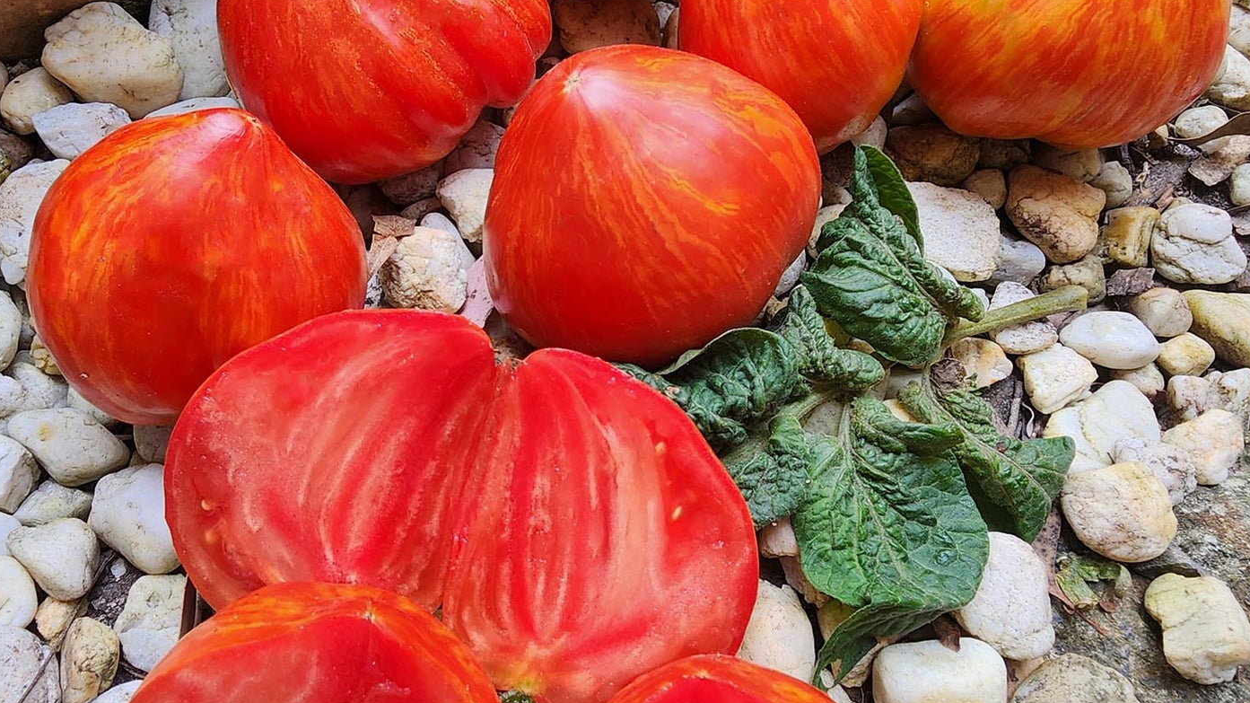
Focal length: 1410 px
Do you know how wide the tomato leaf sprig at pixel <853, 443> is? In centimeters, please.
9.0
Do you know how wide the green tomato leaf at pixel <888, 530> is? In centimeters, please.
4.3
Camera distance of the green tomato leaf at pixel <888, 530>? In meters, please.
0.319
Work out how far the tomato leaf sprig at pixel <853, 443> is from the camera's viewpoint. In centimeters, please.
33.8
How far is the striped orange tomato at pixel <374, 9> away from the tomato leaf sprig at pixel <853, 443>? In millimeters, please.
155
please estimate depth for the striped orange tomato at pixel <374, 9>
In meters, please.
0.336
